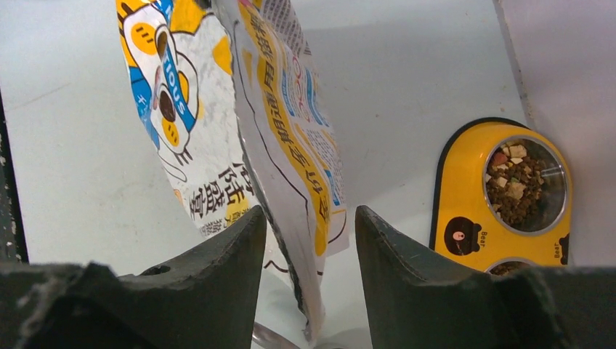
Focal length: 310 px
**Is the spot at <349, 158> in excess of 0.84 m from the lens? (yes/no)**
no

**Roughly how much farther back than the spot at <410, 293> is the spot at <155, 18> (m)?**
approx. 0.16 m

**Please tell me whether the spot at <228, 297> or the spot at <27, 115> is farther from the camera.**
the spot at <27, 115>

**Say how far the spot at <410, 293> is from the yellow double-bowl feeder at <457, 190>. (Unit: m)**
approx. 0.41 m

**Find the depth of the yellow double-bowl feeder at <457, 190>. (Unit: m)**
approx. 0.43 m

